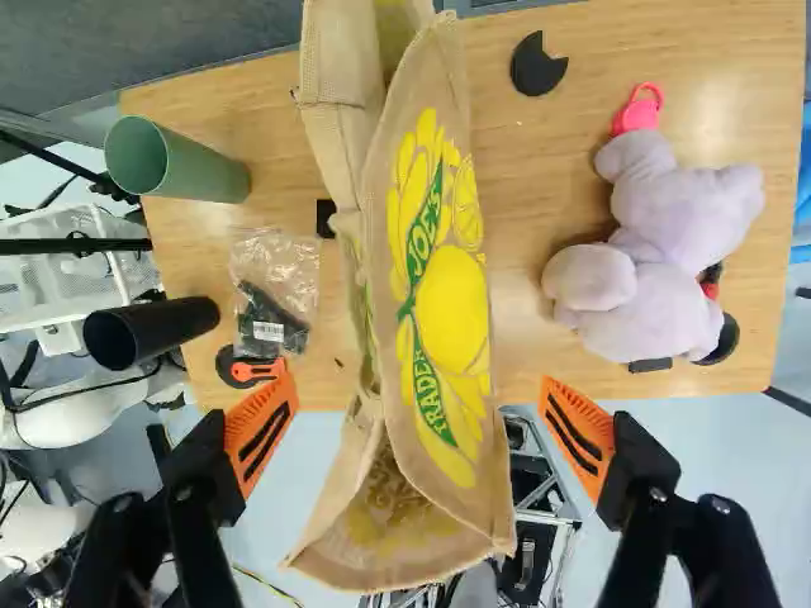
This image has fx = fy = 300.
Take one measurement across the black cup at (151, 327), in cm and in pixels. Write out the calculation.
Actual span ~ 7.7 cm
Edges: (147, 303), (156, 354)
Span in the image = sqrt((156 - 147)**2 + (354 - 303)**2) = 52 px
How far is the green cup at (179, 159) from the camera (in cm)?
38.2
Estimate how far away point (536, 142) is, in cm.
44.8
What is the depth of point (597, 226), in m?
0.466
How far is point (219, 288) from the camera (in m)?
0.558
